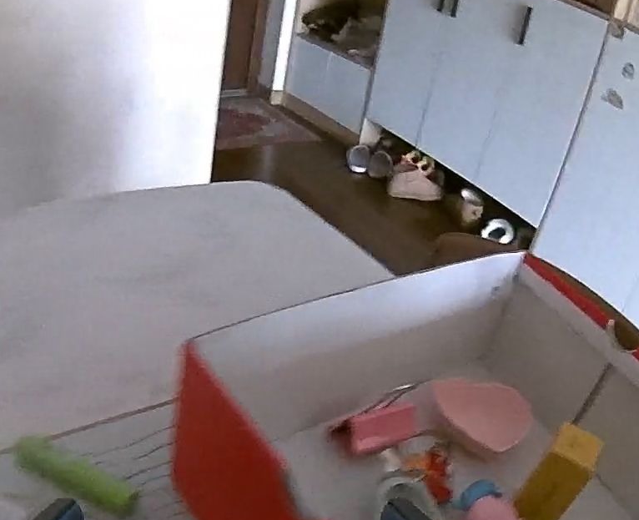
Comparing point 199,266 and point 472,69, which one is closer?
point 199,266

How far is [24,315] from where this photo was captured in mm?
430

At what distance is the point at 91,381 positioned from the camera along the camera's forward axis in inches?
15.47

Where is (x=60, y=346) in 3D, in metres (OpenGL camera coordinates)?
(-0.182, -0.058, -0.413)

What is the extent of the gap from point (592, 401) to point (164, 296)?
333 mm

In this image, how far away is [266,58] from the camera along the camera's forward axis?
3.055 meters

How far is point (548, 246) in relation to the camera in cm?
206.6

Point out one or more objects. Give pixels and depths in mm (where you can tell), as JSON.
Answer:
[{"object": "green tube", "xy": [74, 485]}, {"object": "red box", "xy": [264, 514], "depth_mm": 254}]

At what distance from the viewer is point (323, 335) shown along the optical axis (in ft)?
1.151

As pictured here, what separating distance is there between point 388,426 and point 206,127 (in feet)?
3.696

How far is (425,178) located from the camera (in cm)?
244.8

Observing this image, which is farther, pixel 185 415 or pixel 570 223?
pixel 570 223

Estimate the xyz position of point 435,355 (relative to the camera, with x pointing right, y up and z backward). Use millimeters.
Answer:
(84, -67, -442)

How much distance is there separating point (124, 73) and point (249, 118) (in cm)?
172.5

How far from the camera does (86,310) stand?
45.1 centimetres

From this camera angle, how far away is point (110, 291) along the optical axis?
476 mm

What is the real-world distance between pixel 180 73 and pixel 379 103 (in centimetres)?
146.2

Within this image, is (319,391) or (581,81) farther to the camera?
(581,81)
